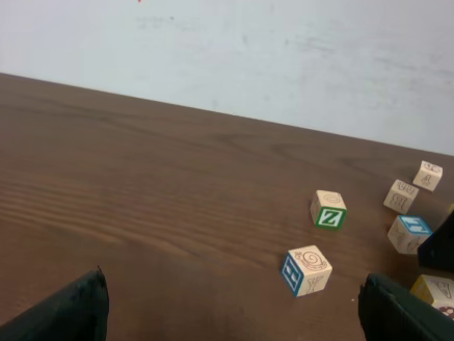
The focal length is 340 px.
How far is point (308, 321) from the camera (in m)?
0.276
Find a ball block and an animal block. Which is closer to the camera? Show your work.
Ball block: at (328, 210), depth: about 37.0 cm
Animal block: at (402, 194), depth: about 42.1 cm
Depths: 37.0 < 42.1
Closer to the camera: ball block
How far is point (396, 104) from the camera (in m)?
0.569
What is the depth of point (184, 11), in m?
0.520
